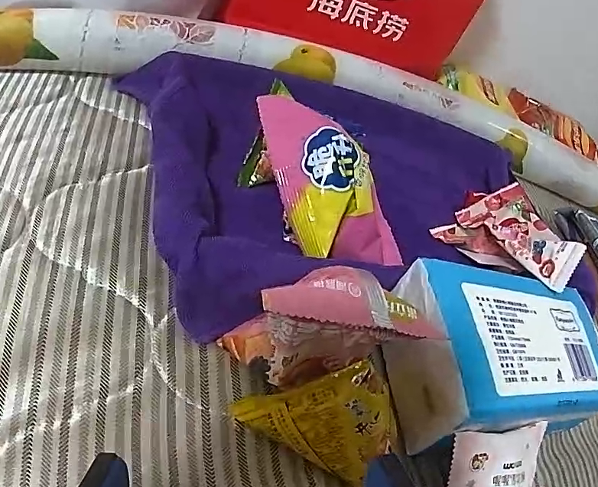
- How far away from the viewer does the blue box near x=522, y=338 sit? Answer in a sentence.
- In camera coordinates, the blue box near x=522, y=338 has a depth of 23.1 centimetres.
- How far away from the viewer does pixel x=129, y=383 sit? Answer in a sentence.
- In camera coordinates, pixel x=129, y=383 has a depth of 19.5 centimetres.
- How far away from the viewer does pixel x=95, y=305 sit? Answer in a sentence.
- In camera coordinates, pixel x=95, y=305 has a depth of 21.4 centimetres.
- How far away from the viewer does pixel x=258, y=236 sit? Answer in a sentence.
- In camera coordinates, pixel x=258, y=236 has a depth of 27.7 centimetres.
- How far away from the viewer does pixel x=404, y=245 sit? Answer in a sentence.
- In camera coordinates, pixel x=404, y=245 has a depth of 33.0 centimetres.
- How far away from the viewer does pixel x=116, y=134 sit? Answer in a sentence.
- In camera coordinates, pixel x=116, y=134 has a depth of 30.6 centimetres.
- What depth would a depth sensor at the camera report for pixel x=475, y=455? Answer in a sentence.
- Relative to the camera, pixel x=475, y=455 sits at a depth of 20.4 centimetres.
